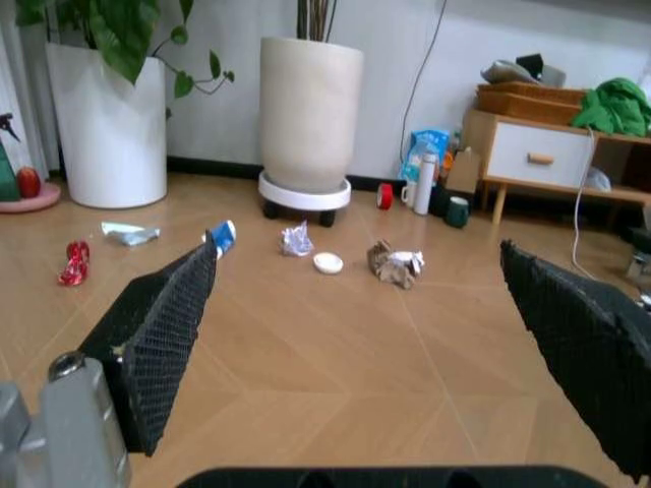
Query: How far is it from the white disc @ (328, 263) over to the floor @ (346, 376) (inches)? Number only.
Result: 15.7
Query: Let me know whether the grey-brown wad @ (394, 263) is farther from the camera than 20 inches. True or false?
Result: true
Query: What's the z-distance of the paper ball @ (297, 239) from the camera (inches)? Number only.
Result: 42.6
